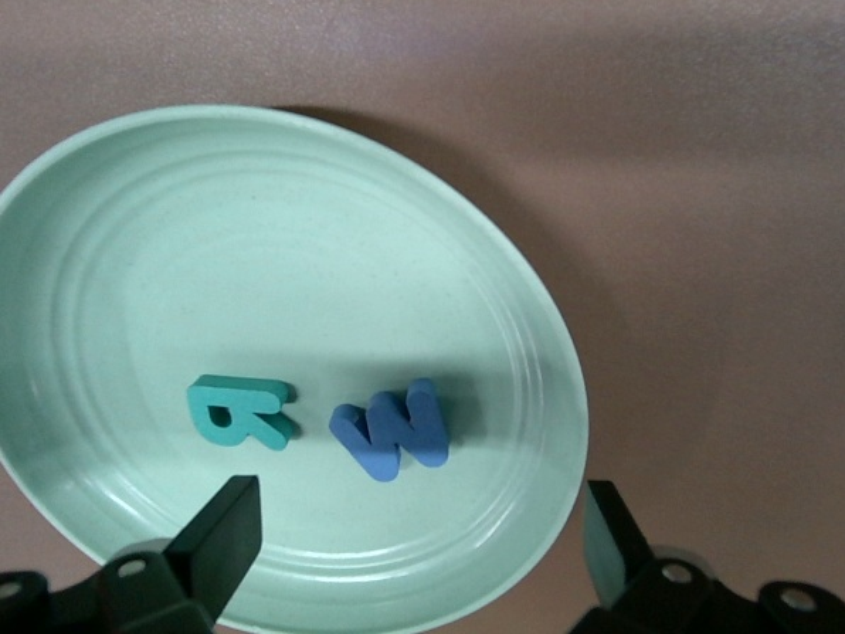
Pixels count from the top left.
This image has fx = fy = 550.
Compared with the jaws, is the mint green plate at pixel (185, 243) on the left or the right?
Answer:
left
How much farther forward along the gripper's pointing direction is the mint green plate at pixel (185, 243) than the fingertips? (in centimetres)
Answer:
1.9 centimetres
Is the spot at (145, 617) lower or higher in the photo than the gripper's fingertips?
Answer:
lower
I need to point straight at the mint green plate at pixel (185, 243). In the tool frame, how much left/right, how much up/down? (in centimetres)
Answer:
7.8 centimetres left, 7.9 centimetres up
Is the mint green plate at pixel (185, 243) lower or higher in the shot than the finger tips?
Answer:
higher
